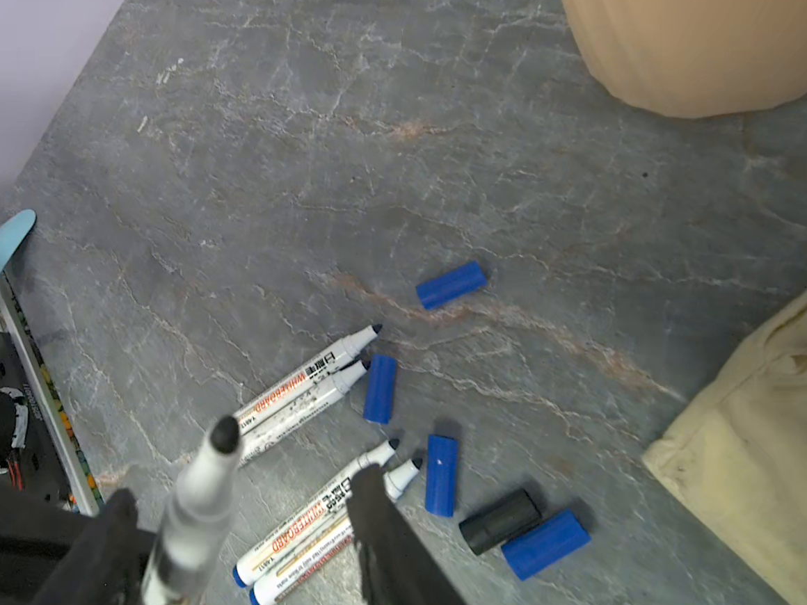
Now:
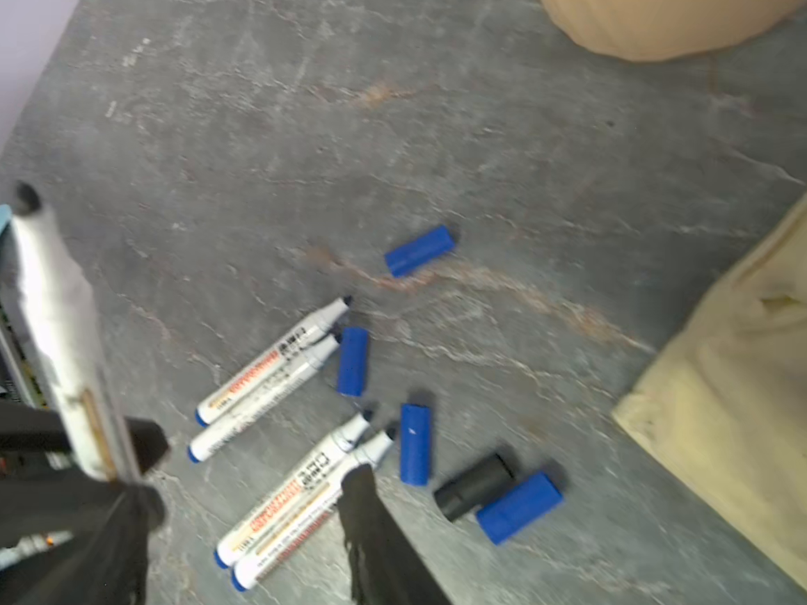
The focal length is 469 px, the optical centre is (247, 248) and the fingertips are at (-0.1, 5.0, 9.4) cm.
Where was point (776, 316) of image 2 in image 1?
[806, 373]
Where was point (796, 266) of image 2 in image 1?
out of view
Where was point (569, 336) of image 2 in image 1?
[599, 378]
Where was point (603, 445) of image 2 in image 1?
[631, 488]
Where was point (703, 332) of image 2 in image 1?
[734, 383]
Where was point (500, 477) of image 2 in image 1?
[527, 514]
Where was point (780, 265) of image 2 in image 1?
out of view
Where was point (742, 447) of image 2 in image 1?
[772, 499]
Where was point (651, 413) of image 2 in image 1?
[682, 460]
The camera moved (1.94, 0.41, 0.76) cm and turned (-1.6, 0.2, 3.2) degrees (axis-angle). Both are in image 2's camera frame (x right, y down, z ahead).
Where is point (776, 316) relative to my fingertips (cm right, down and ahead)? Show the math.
In image 1: (806, 373)
Lens distortion: small
With the camera's turn undone = (806, 373) rotated by (1.6, -0.2, -3.2) degrees = (804, 328)
Disparity in x = 804 − 776 = 28 px
Pixels from centre = 804 − 247 = 557 px
Depth = (focal length × move right − pixels from centre × move ahead) ÷ disparity = (469 × 1.94 − 557 × 0.76) ÷ 28 = (909.86 − 423.32) ÷ 28 = 486.54 ÷ 28 = 17.4 cm
Right of the camera = (x − centre x) × depth ÷ focal length = (776 − 247) × 17.4 ÷ 469 = 19.6 cm
Down from the camera = (y − centre y) × depth ÷ focal length = (316 − 248) × 17.4 ÷ 469 = 2.5 cm
From the fingertips = (right, down, depth) − fingertips = (19.6, 2.5, 17.4) − (-0.1, 5.0, 9.4) = (19.7, -2.5, 8.0) cm
Between the fingers? no
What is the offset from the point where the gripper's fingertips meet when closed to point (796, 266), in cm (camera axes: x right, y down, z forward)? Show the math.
In image 1: out of view, so can't triangulate
Depth by eye ≈ 16.6 cm
Right of the camera = (x − centre x) × depth ÷ focal length = (796 − 247) × 16.6 ÷ 469 = 19.4 cm
Down from the camera = (y − centre y) × depth ÷ focal length = (266 − 248) × 16.6 ÷ 469 = 0.6 cm
From the fingertips = (right, down, depth) − fingertips = (19.4, 0.6, 16.6) − (-0.1, 5.0, 9.4) = (19.5, -4.4, 7.2) cm
Between the fingers? no
